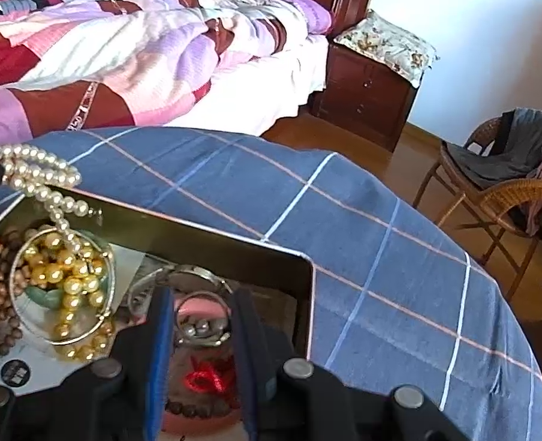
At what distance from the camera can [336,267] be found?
28.9 cm

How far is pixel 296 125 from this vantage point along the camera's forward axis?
1898 millimetres

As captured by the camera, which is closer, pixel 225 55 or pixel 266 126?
pixel 225 55

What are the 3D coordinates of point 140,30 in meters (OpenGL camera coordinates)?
(-0.285, 0.441, -0.729)

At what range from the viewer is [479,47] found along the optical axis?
1.754 metres

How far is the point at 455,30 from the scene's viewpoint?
176.8 centimetres

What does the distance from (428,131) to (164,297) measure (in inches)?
93.83

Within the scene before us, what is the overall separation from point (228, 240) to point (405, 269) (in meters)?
0.167

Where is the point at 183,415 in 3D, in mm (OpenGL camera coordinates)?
(-40, -100, -164)

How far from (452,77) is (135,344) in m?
2.350

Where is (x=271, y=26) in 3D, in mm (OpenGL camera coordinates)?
(30, 733, -1268)

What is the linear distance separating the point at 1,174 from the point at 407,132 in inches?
95.13

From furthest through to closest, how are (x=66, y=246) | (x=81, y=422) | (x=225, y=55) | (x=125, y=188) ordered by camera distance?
1. (x=225, y=55)
2. (x=125, y=188)
3. (x=66, y=246)
4. (x=81, y=422)

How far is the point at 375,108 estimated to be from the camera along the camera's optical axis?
187.2cm

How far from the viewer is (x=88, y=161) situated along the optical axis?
30.0 centimetres

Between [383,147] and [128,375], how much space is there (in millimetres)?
2045

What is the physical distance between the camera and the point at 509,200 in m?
0.826

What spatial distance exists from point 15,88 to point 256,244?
0.585m

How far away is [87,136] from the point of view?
0.324m

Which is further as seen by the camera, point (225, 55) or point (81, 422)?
point (225, 55)

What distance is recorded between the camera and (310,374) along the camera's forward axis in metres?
0.078

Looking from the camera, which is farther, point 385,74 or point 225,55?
point 385,74

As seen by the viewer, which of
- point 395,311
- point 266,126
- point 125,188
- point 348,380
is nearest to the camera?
point 348,380
